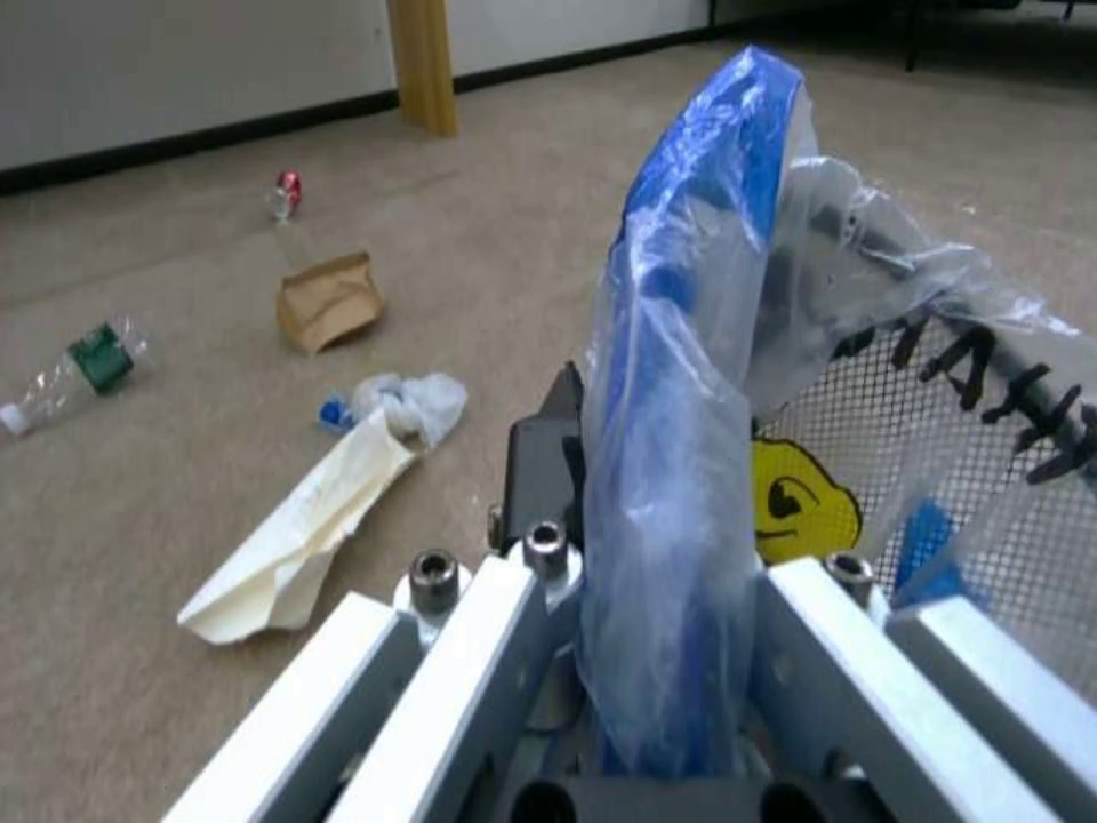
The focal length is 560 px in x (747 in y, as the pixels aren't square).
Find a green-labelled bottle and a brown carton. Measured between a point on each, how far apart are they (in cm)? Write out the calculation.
Green-labelled bottle: at (80, 373), depth ≈ 77.5 cm
Brown carton: at (328, 300), depth ≈ 84.5 cm
Gap across the image ≈ 33.7 cm
Depth gap = 84.5 − 77.5 = 7.0 cm
Total distance = √(gap across the image² + depth gap²) = √(33.7² + 7.0²) = 34.4 cm
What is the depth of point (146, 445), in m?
0.712
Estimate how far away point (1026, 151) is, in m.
1.309
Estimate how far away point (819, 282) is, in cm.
16.6
